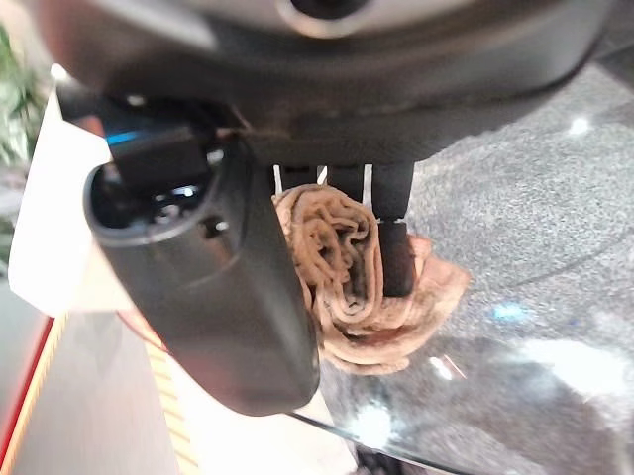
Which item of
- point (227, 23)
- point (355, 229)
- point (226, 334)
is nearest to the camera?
point (227, 23)

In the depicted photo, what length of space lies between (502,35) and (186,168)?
0.053 metres

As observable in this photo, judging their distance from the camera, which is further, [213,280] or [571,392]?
[571,392]

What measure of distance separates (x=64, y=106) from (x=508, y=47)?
0.232 feet

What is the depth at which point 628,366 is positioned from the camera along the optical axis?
0.109m

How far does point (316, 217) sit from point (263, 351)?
43mm

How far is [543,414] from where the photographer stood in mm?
117

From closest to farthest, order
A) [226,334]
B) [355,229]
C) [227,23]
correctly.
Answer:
[227,23]
[226,334]
[355,229]

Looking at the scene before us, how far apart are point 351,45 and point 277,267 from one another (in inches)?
1.71

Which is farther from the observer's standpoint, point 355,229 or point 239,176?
point 355,229

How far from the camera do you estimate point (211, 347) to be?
0.223 feet

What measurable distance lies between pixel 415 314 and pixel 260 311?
2.60 inches

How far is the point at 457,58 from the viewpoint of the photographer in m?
0.044

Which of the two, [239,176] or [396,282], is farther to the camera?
[396,282]

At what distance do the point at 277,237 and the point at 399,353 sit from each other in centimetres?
6.4

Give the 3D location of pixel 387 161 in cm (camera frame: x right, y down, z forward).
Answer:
(1.8, -2.2, 7.8)

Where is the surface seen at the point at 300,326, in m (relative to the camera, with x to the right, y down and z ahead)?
(-0.004, 0.020, 0.076)

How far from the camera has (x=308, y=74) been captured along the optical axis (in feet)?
0.153

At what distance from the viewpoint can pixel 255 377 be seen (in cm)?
7.7

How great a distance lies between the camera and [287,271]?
71 mm

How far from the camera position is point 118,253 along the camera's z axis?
50 millimetres

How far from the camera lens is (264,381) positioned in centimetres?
7.9

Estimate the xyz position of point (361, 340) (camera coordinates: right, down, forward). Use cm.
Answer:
(1.5, 3.1, 9.9)
